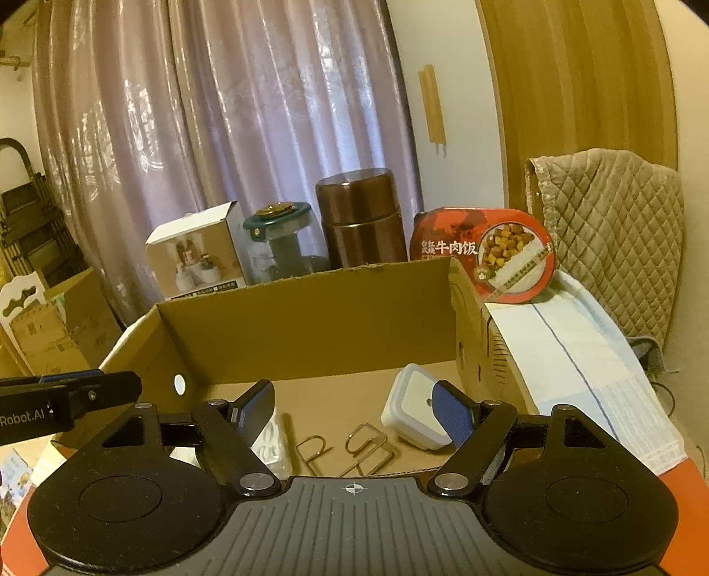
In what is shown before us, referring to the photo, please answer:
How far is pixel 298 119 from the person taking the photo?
1.122m

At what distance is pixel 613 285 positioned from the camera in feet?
1.596

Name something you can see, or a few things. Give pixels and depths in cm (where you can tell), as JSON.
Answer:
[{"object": "quilted throw", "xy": [612, 231], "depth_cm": 43.7}, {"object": "white lidded container", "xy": [417, 406], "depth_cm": 26.1}, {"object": "wire rack", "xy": [355, 448]}]

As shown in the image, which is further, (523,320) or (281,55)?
(281,55)

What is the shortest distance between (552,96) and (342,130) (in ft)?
2.895

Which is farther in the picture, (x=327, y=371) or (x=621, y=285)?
(x=621, y=285)

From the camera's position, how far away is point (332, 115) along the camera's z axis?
43.26 inches

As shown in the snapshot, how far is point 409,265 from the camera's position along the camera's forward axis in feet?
0.990

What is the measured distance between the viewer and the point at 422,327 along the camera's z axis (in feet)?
1.098

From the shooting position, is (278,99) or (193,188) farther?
(193,188)

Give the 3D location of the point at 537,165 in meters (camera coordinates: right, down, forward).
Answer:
(0.283, -0.217, 0.420)

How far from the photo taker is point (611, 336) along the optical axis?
0.325 meters

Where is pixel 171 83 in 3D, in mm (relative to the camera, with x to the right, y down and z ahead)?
(-759, -930, 994)

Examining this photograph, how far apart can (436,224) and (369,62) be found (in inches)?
39.67

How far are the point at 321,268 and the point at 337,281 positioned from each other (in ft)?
0.554

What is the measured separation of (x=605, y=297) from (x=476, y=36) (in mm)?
524

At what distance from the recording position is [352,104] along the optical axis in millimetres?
1093

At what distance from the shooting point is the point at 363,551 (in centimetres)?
4.1
